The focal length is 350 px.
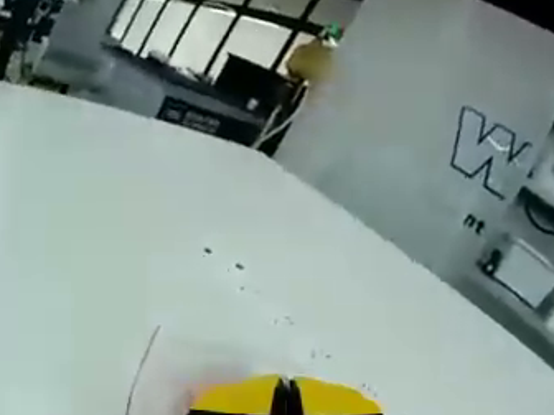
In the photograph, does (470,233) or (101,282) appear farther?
(470,233)

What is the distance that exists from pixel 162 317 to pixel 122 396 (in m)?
0.074

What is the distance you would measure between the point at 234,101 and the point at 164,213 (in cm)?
234.9

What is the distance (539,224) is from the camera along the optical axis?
1.923 meters

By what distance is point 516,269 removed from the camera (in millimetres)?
1697

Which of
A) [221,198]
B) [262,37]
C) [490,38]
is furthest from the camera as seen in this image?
[262,37]

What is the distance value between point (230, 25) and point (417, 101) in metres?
2.837

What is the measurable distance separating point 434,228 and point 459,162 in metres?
1.566

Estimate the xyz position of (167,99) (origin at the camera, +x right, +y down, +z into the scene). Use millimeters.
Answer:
(-687, -682, 2041)

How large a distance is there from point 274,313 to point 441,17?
9.354 ft

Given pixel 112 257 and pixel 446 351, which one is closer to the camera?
pixel 112 257

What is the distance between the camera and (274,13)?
374.7 centimetres

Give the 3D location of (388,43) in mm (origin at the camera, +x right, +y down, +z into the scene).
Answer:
(886, -1316, 2463)

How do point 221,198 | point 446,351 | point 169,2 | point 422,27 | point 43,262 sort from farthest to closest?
point 169,2, point 422,27, point 221,198, point 446,351, point 43,262

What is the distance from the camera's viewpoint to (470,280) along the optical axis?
1.834 meters

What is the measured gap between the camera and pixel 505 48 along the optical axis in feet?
6.667

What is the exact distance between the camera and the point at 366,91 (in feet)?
8.435

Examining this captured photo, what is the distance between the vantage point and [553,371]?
516mm

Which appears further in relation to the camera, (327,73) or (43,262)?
(327,73)

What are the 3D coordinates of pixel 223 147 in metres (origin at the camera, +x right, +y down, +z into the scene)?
(-0.131, -0.148, 0.838)

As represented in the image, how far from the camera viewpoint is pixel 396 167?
1.090m

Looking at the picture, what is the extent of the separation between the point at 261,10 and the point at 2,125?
4.239 metres

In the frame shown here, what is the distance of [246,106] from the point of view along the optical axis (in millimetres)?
2611
